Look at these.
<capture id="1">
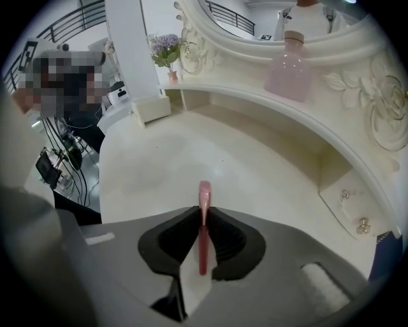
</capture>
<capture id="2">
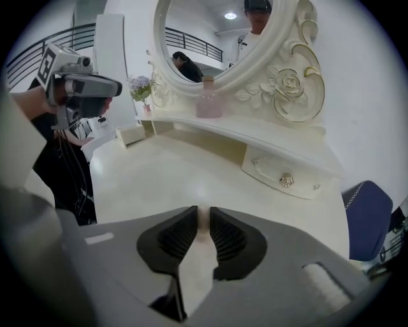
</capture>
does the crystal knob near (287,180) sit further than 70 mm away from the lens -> yes
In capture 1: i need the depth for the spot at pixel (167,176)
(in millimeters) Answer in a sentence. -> That's 142 mm.
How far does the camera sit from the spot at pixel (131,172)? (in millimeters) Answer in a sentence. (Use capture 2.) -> It's roughly 222 mm from the lens.
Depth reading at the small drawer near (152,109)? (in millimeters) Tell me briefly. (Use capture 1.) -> Depth: 249 mm.
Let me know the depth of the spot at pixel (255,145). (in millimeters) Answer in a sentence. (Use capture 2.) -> The camera is 147 mm from the spot at pixel (255,145).
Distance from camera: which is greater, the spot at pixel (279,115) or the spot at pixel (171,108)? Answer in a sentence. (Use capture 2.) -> The more distant is the spot at pixel (171,108).
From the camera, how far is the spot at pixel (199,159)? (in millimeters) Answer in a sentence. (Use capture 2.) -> It's 251 mm away.
